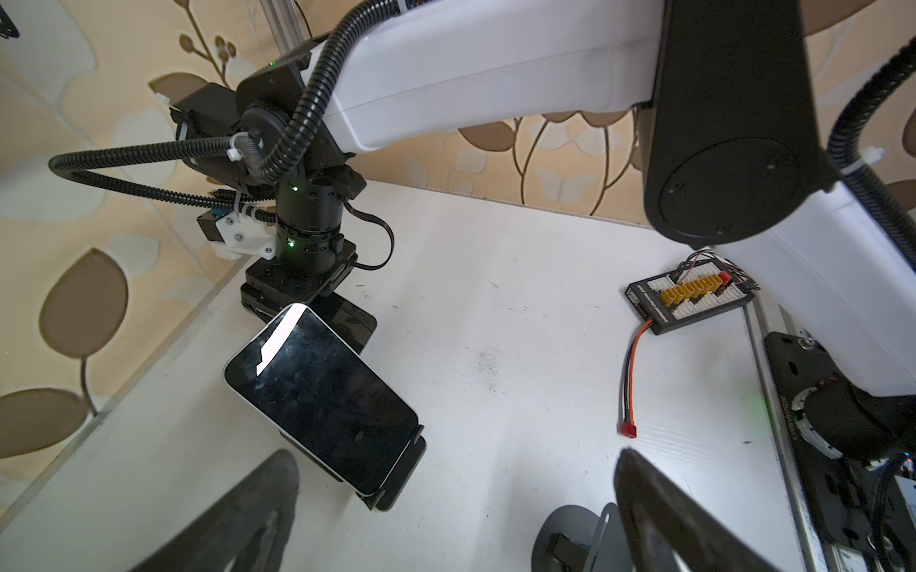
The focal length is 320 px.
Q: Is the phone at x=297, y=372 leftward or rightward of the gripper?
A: Confirmed: left.
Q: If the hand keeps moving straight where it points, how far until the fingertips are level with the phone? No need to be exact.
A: 12 cm.
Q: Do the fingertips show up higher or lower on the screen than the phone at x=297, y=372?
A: The fingertips are lower in the image.
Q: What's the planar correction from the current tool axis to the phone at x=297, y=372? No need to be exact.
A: Shift 12 cm to the left and 7 cm down.
